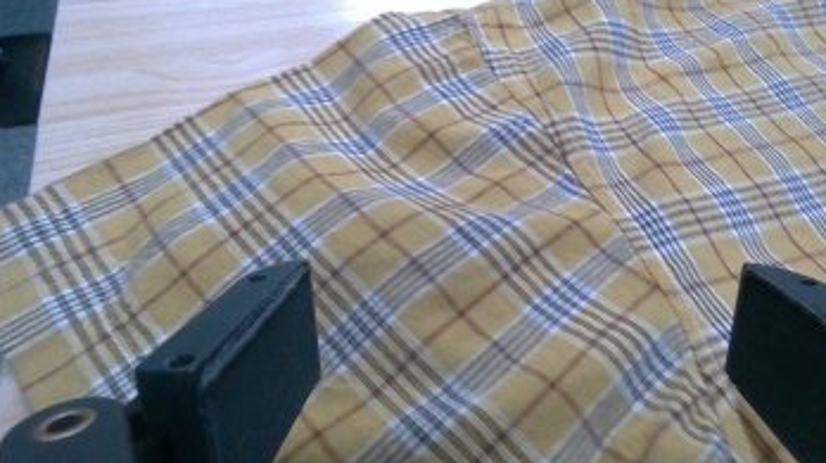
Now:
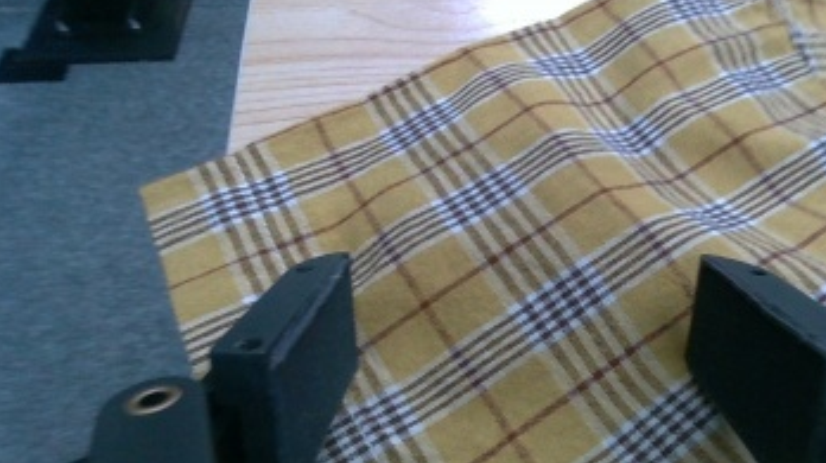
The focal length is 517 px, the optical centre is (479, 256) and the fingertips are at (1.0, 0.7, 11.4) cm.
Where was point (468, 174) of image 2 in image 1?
[224, 181]
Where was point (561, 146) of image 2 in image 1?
[291, 150]
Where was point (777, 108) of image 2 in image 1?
[468, 107]
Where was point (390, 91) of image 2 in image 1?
[169, 132]
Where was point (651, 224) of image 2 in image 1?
[349, 192]
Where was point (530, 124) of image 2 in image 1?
[271, 139]
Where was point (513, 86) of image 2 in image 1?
[264, 115]
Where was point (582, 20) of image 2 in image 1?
[328, 60]
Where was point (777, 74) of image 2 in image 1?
[472, 83]
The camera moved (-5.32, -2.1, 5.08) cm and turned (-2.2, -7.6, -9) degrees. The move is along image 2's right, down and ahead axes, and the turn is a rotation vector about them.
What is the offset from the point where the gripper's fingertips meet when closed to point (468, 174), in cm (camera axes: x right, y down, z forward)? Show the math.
In image 1: (224, 181)
Lens distortion: small
Without the rotation = (224, 181) rotated by (2.2, 7.6, 9) degrees = (318, 133)
Shift in x = 318 − 468 = -150 px
Pixels from centre = 318 − 479 = -161 px
Depth = (focal length × move right − pixels from centre × move ahead) ÷ shift = (517 × (-5.32) − (-161) × 5.08) ÷ (-150) = (-2750.44 − (-817.88)) ÷ (-150) = -1932.56 ÷ (-150) = 12.9 cm
Right of the camera = (x − centre x) × depth ÷ focal length = (468 − 479) × 12.9 ÷ 517 = -0.3 cm
Down from the camera = (y − centre y) × depth ÷ focal length = (174 − 256) × 12.9 ÷ 517 = -2.0 cm
Offset = (right, down, depth) − fingertips = (-0.3, -2.0, 12.9) − (1.0, 0.7, 11.4) = (-1.3, -2.7, 1.5) cm
Would the fingertips close on that exact spot? no
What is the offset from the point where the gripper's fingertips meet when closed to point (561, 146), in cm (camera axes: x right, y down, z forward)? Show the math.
In image 1: (291, 150)
Lens distortion: small
Without the rotation = (291, 150) rotated by (2.2, 7.6, 9) degrees = (383, 111)
Shift in x = 383 − 561 = -178 px
Pixels from centre = 383 − 479 = -96 px
Depth = (focal length × move right − pixels from centre × move ahead) ÷ shift = (517 × (-5.32) − (-96) × 5.08) ÷ (-178) = (-2750.44 − (-487.68)) ÷ (-178) = -2262.76 ÷ (-178) = 12.7 cm
Right of the camera = (x − centre x) × depth ÷ focal length = (561 − 479) × 12.7 ÷ 517 = 2.0 cm
Down from the camera = (y − centre y) × depth ÷ focal length = (146 − 256) × 12.7 ÷ 517 = -2.7 cm
Offset = (right, down, depth) − fingertips = (2.0, -2.7, 12.7) − (1.0, 0.7, 11.4) = (1.0, -3.4, 1.3) cm
Would the fingertips close on that exact spot? no
